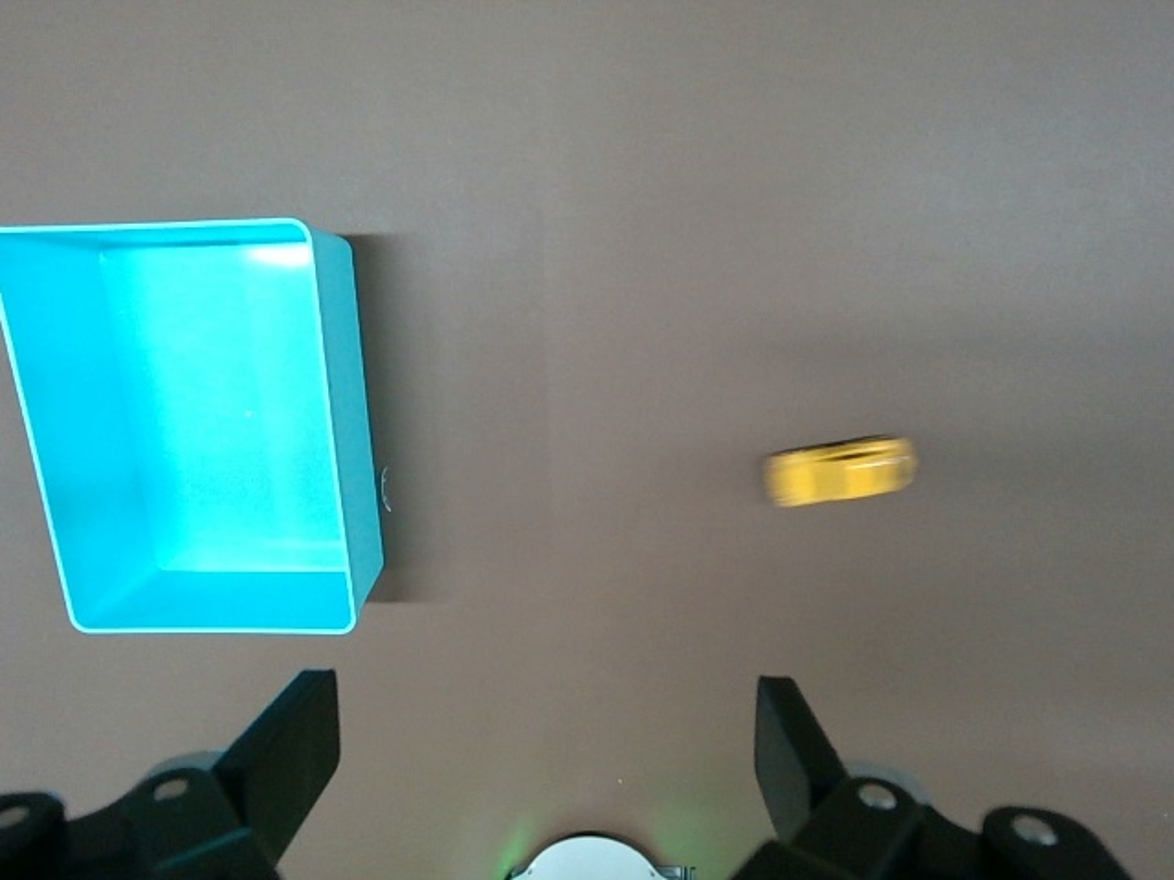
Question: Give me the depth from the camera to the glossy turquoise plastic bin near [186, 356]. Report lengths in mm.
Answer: Approximately 624 millimetres.

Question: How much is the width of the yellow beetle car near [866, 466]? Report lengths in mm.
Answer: Approximately 51 millimetres.

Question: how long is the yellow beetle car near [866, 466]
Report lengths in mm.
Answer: Approximately 130 millimetres.

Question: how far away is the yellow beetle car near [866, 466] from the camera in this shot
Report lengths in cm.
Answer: Approximately 59.2 centimetres.

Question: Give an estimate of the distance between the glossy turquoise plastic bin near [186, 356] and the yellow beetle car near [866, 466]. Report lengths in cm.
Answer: Approximately 59.7 centimetres.

